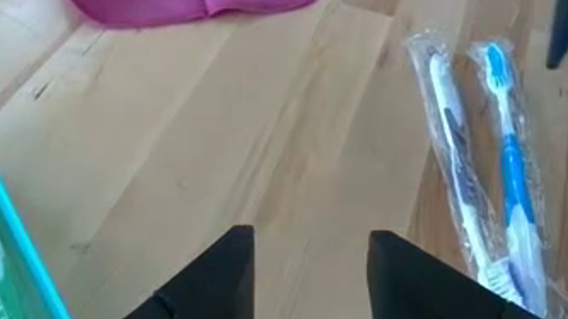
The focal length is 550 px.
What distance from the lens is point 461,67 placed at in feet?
1.136

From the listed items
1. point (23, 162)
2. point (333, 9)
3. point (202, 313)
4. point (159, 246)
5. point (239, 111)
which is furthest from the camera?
point (333, 9)

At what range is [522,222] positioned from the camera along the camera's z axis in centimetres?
26.7

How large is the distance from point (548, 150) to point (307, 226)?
0.145m

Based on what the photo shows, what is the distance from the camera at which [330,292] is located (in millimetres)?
243

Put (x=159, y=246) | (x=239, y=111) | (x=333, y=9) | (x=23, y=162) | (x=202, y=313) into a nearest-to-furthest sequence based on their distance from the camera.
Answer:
(x=202, y=313)
(x=159, y=246)
(x=23, y=162)
(x=239, y=111)
(x=333, y=9)

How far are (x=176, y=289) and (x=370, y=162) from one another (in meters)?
0.222

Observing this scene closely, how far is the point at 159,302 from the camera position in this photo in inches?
2.90

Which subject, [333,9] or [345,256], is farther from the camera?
[333,9]

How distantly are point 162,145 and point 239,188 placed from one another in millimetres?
48

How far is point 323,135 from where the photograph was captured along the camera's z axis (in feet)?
0.986

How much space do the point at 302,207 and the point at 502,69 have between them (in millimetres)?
156

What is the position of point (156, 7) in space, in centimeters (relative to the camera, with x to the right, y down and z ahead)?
(-8.3, -9.8, 35.4)

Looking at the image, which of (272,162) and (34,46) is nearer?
(272,162)

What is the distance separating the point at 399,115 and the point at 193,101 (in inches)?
4.58

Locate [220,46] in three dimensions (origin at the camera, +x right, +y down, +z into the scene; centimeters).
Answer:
(-3.9, -6.9, 33.9)

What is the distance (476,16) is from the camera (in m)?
0.381

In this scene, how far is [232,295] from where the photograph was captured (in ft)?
0.250

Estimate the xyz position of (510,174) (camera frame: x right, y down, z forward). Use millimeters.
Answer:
(116, 8, 287)

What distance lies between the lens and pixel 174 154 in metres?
0.284

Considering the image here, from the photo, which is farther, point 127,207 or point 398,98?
point 398,98

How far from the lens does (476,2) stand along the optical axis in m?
0.392
